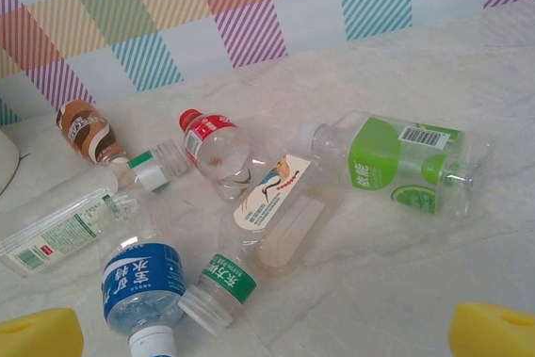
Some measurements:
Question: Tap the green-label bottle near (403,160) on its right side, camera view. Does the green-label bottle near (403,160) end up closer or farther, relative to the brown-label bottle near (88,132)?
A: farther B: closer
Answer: B

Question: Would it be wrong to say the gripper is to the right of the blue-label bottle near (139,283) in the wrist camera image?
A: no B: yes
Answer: A

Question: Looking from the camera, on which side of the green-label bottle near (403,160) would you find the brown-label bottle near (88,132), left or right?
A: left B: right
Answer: A

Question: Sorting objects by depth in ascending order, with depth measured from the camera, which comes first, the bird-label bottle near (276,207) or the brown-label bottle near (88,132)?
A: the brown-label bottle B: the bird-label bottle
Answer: B

